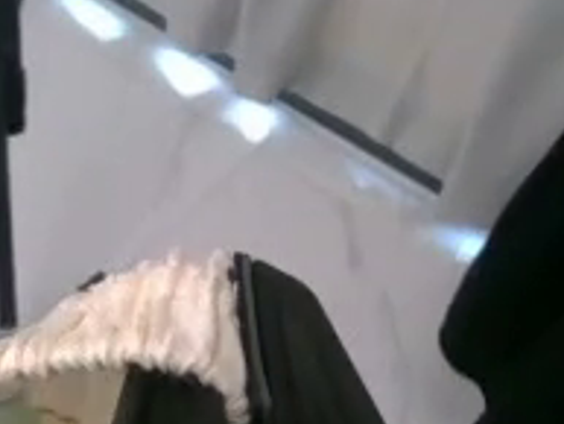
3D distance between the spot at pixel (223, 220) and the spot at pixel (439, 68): 0.39 meters
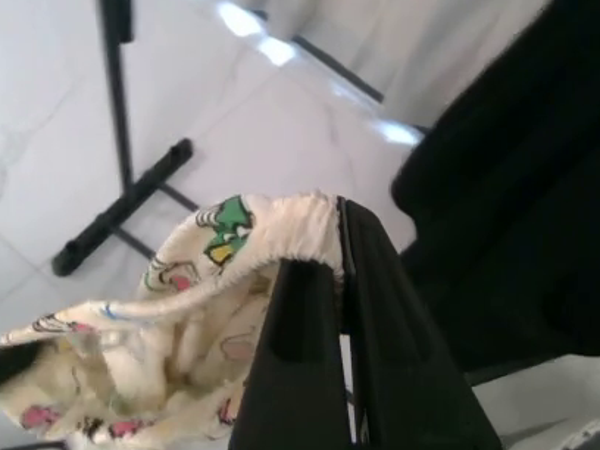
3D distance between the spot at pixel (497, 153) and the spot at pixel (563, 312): 0.19 meters
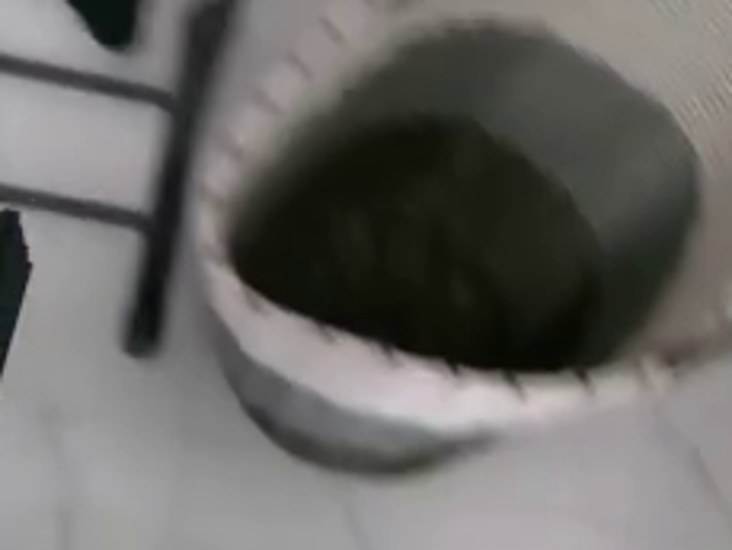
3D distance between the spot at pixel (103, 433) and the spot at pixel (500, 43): 0.51 meters
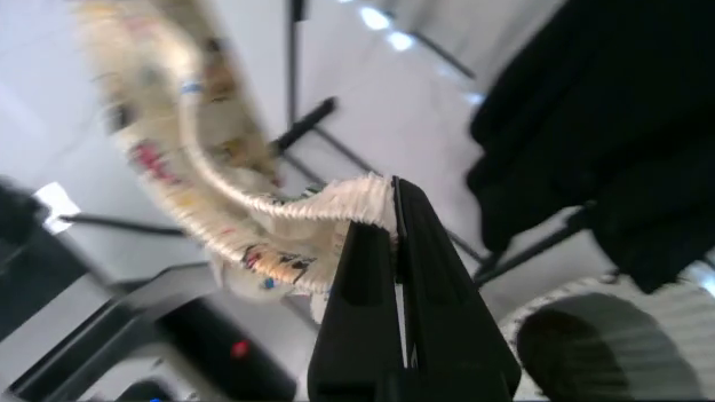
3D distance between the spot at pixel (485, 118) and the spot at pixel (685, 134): 0.46 meters
